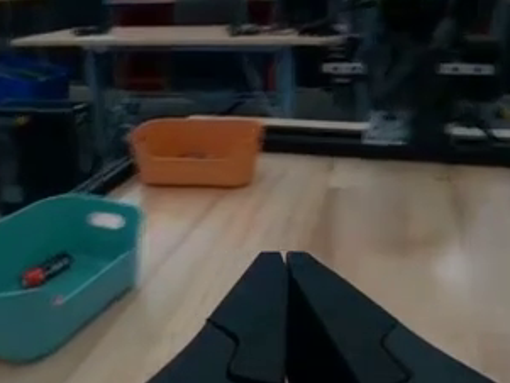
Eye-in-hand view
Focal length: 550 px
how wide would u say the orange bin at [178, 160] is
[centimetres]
Around 14.6 centimetres, I'd say.
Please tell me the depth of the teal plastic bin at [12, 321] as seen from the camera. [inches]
Maybe 13.9 inches.
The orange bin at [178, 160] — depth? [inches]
The depth is 25.3 inches.
